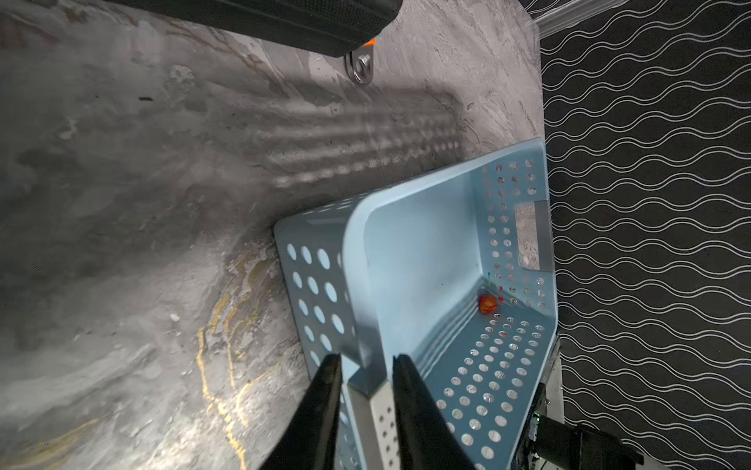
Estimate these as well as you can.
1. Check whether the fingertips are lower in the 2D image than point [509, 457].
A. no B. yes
A
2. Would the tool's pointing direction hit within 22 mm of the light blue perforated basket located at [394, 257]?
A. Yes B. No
B
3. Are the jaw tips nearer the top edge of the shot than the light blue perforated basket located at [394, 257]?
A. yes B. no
B
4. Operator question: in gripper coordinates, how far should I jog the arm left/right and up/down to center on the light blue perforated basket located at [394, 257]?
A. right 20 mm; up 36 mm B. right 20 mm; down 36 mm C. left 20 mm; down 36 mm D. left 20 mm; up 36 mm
B
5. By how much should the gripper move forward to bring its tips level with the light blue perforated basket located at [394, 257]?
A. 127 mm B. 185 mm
A
